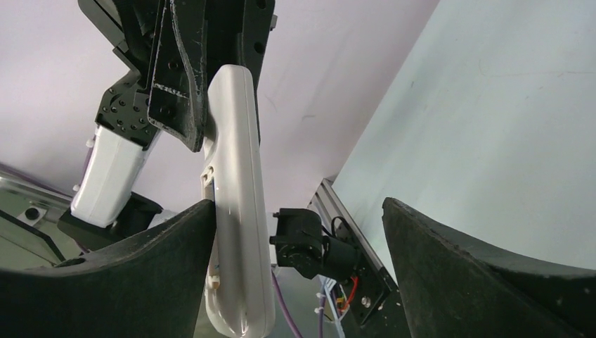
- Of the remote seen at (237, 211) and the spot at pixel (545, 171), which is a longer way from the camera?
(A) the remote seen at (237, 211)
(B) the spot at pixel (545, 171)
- B
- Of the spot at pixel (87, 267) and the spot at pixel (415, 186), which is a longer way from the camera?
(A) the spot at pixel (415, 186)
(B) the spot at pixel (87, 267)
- A
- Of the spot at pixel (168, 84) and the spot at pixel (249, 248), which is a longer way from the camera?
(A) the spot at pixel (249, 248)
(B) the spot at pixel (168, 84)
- B
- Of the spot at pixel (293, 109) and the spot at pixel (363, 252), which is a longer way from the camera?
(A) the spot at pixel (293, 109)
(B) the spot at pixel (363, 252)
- A
